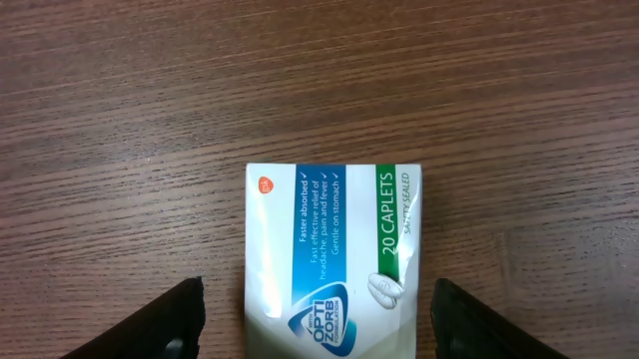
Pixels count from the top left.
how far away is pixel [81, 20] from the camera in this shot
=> From the lens, pixel [81, 20] is about 0.132 m away.
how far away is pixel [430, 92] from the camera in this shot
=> From the lens, pixel [430, 92] is about 0.122 m away.
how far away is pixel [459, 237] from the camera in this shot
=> From the lens, pixel [459, 237] is about 0.116 m away.
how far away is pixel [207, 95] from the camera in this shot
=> From the lens, pixel [207, 95] is about 0.126 m away.
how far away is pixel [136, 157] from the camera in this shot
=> From the lens, pixel [136, 157] is about 0.124 m away.
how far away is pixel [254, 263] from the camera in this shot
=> From the lens, pixel [254, 263] is about 0.089 m away.
